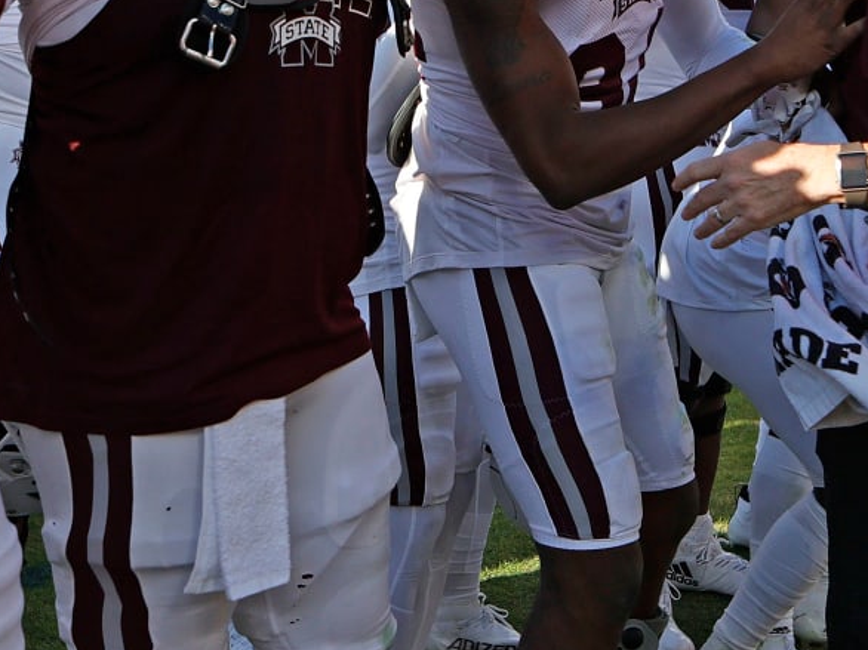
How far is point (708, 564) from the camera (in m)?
4.90
